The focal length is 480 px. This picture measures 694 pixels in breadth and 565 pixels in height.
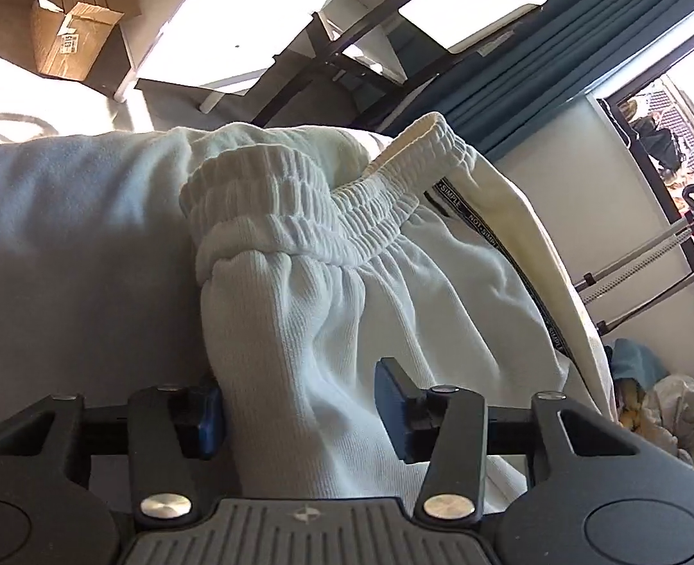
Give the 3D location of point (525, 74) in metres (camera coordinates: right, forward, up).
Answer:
(0.677, 1.580, 0.752)

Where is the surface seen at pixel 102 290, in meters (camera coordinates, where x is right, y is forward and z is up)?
(-0.090, 0.161, -0.004)

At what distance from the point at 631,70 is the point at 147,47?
166.7 cm

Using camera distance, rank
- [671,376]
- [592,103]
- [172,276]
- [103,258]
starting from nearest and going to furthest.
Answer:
[103,258] < [172,276] < [671,376] < [592,103]

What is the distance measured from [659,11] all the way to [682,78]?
38.1 centimetres

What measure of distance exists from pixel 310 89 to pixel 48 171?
1.687 meters

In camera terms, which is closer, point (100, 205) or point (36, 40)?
point (100, 205)

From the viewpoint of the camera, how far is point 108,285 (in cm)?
16.4

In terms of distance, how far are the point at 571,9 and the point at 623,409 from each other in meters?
1.381

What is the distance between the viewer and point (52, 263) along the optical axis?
0.148m

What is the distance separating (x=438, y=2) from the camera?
41.01 inches

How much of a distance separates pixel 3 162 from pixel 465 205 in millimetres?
318

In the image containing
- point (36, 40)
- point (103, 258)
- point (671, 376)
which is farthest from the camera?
point (671, 376)

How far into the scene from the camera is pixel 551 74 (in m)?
1.515

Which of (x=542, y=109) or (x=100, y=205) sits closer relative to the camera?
(x=100, y=205)

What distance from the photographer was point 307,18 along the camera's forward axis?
3.455 feet

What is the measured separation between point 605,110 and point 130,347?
186.8 centimetres

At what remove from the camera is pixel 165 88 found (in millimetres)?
1164

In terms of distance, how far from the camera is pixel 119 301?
0.166 m

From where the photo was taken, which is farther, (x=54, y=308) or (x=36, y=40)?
(x=36, y=40)

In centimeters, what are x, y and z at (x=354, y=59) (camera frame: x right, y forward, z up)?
(2.9, 122.0, 60.8)

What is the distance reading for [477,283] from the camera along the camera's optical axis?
33.4 cm

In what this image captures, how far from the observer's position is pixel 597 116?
1531 mm
